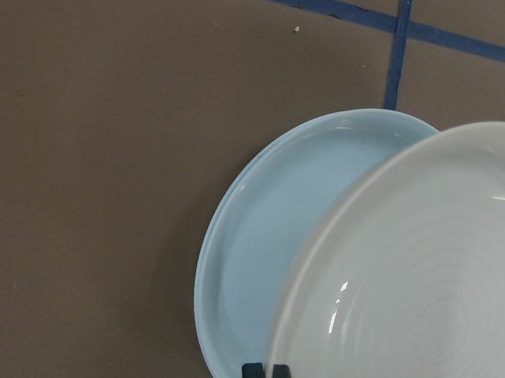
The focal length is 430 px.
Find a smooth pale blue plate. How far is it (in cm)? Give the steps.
Location: (263, 242)
Opposite edges: (198, 340), (370, 108)
Size in the image = sqrt((370 - 198)**2 + (340 - 108)**2) = 289 px
Actual size ~ 15.4 cm
Depth = focal length * actual size / size in the image = 430 * 15.4 / 289 = 22.9 cm
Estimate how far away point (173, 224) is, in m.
0.221
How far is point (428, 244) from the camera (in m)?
0.179
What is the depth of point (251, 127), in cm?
23.0
